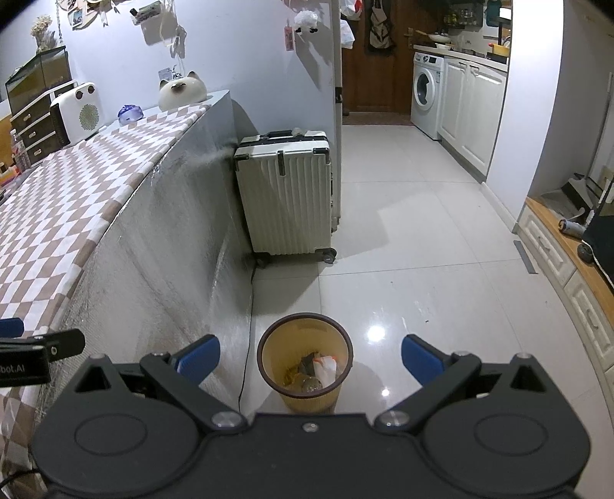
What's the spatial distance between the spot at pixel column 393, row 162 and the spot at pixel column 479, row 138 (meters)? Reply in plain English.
It comes to 0.69 m.
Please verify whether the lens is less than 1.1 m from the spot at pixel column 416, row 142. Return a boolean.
False
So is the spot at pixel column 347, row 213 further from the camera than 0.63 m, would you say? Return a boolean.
True
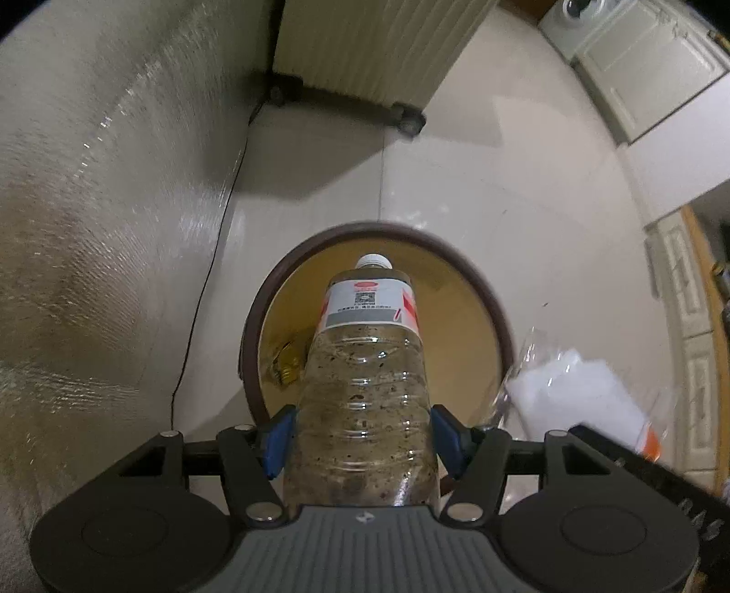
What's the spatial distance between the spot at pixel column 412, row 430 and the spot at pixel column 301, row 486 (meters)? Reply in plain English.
It comes to 0.04 m.
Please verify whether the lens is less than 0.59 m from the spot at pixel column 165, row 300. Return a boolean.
True
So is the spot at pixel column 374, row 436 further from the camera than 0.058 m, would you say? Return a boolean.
True
